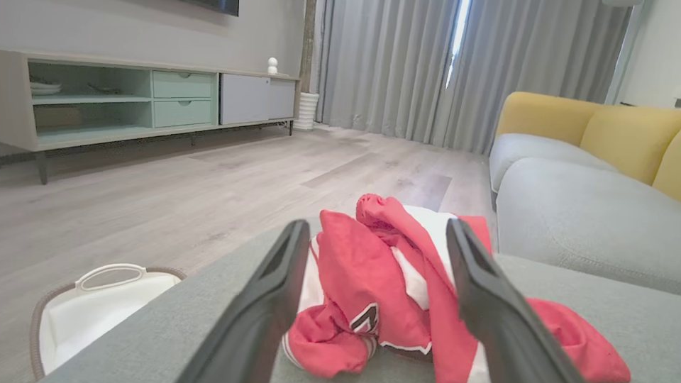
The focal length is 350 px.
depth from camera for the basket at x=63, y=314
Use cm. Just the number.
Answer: 65.2
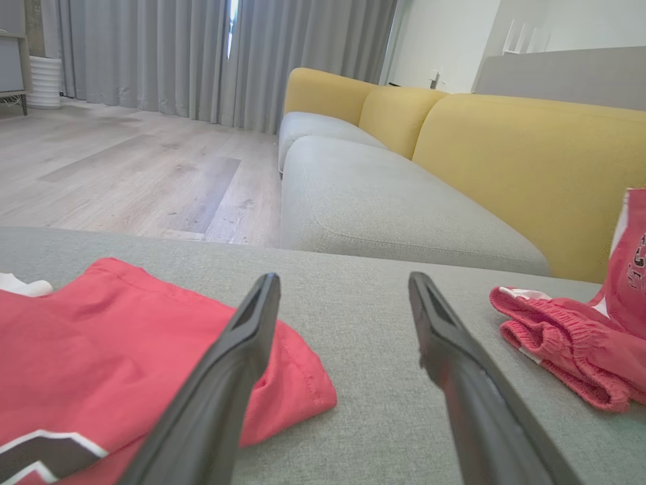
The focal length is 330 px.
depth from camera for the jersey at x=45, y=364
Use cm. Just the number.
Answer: 16.1
